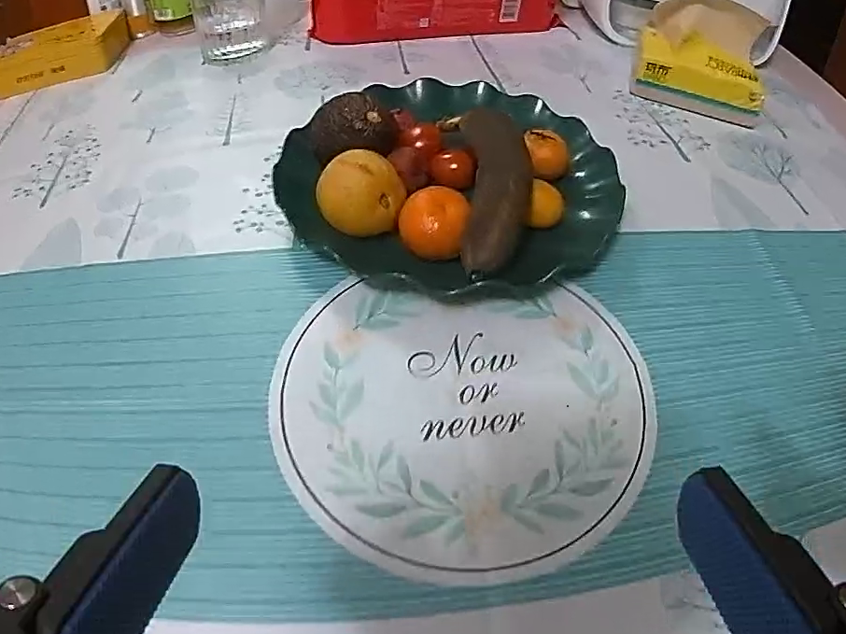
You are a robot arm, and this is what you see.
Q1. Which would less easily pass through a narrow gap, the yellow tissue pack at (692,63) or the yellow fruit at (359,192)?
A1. The yellow tissue pack.

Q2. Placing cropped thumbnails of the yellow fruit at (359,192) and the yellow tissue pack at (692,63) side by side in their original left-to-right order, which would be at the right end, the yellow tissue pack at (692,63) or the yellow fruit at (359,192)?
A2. The yellow tissue pack.

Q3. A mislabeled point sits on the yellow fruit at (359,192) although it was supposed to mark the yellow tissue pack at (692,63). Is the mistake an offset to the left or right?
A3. Left.

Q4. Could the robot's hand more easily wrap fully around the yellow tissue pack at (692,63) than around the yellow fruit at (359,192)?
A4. No.

